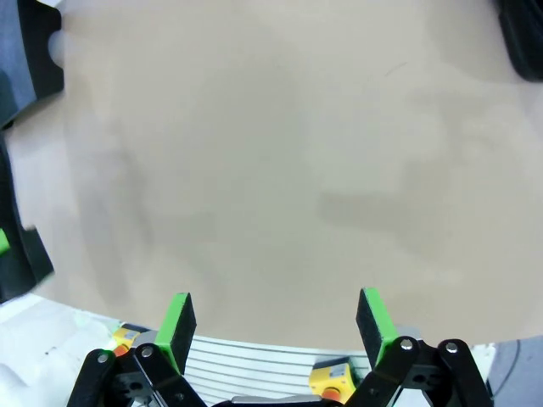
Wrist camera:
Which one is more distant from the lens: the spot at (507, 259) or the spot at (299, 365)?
spot at (299, 365)
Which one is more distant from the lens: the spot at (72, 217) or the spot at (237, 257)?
spot at (72, 217)
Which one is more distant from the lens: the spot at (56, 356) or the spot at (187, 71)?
spot at (56, 356)
